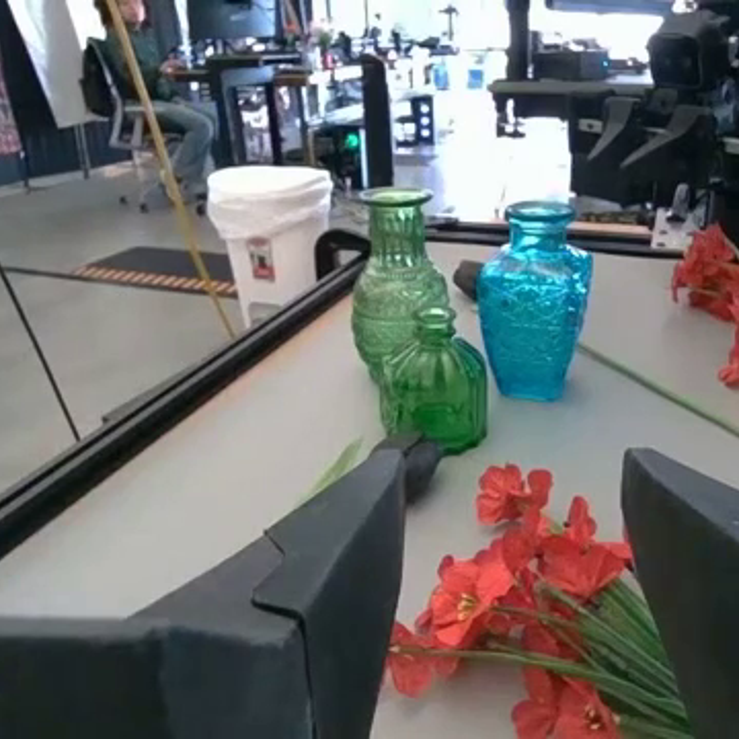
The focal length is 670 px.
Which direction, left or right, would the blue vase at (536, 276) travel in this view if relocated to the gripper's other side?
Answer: Left
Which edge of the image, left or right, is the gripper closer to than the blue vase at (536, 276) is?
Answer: Left
